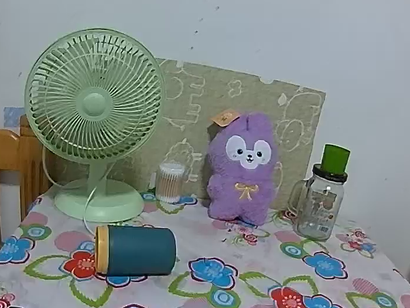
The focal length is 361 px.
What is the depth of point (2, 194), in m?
0.764
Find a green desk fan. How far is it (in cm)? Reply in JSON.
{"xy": [95, 121], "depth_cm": 51.1}
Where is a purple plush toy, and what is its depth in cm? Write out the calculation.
Location: (241, 168)
Opposite edges: (243, 114), (243, 222)
Span in the image = 222 - 114 = 108 px
Actual span ≈ 21.5 cm
Distance = focal length · actual span / span in the image = 361 · 21.5 / 108 = 71.9 cm
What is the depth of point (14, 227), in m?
0.798
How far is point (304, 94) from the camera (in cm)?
71.6
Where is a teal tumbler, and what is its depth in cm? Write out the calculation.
Location: (137, 250)
Opposite edges: (95, 251), (176, 251)
Span in the image = 176 - 95 = 81 px
Actual span ≈ 11.2 cm
Distance = focal length · actual span / span in the image = 361 · 11.2 / 81 = 49.9 cm
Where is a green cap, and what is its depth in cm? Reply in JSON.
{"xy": [332, 159], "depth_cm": 63.5}
